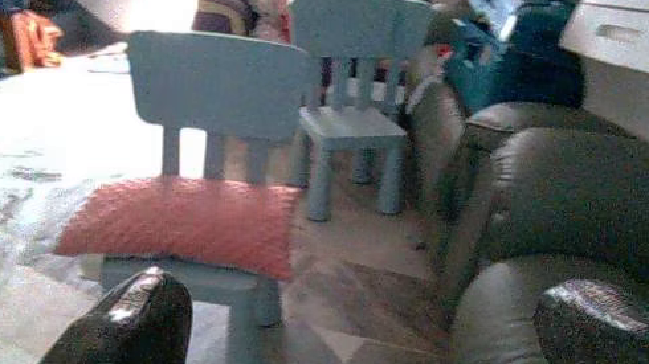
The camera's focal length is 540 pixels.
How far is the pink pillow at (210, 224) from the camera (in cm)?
101.5
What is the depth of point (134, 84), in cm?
108.0
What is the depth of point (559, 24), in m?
1.07
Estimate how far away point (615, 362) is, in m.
0.08
